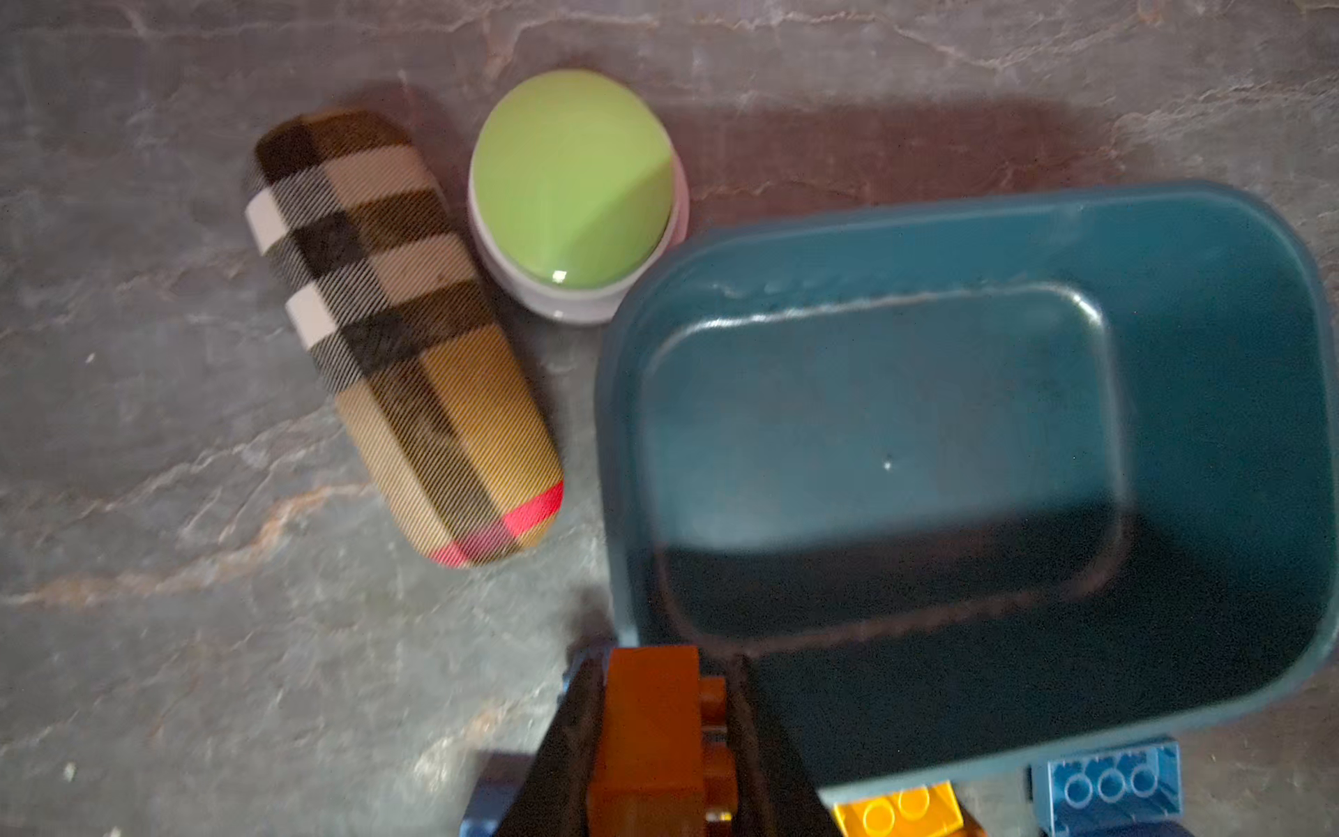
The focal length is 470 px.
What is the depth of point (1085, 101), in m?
0.219
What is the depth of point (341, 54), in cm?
19.1
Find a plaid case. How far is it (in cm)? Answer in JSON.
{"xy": [360, 242], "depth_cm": 15.5}
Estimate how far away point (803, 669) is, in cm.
19.0
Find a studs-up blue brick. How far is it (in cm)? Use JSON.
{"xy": [1104, 789], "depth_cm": 21.1}
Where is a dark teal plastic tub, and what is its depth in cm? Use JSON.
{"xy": [969, 431], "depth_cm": 21.0}
